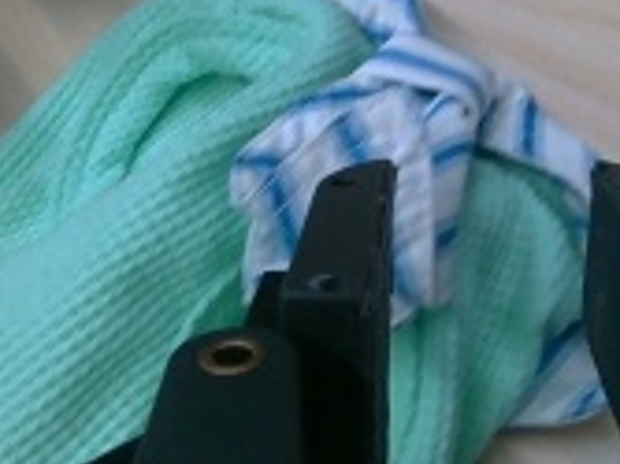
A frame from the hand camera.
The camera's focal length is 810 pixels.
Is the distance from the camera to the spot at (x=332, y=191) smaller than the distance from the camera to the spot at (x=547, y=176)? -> Yes.
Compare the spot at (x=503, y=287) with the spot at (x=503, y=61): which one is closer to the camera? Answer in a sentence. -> The spot at (x=503, y=287) is closer to the camera.
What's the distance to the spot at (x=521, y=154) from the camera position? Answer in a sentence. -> Its depth is about 154 mm.
